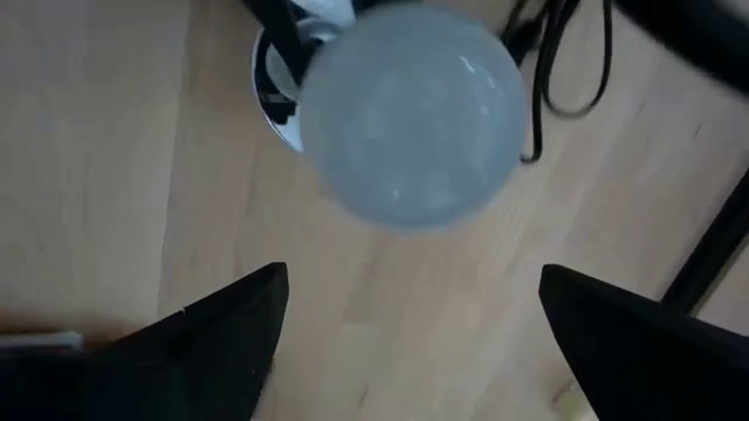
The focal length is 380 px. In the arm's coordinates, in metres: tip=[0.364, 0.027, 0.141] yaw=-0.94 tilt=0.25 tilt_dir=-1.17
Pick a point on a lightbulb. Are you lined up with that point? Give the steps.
Lightbulb: at (412, 46)
Going straight down, the gripper lands at: (338, 152)
Error right in the image: about 0.000 m
Error up in the image: about 0.061 m
Image right, in the arm's axes = (cos(yaw), sin(yaw)) = (cos(-0.94), sin(-0.94)) = (0.590, -0.808)
Image up, in the arm's axes = (-sin(yaw), cos(yaw)) = (0.808, 0.590)
Move = error right * image right + error up * image up = 0.000 * (0.590, -0.808) + 0.061 * (0.808, 0.590) = (0.049, 0.036) m
Goal = tip + move = (0.364, 0.027) + (0.049, 0.036) = (0.413, 0.063) m
Distance to move = sqrt(0.049^2 + 0.036^2) = 0.061 m
Lined up (within 0.02 m)? 0.061 >= 0.02, so no
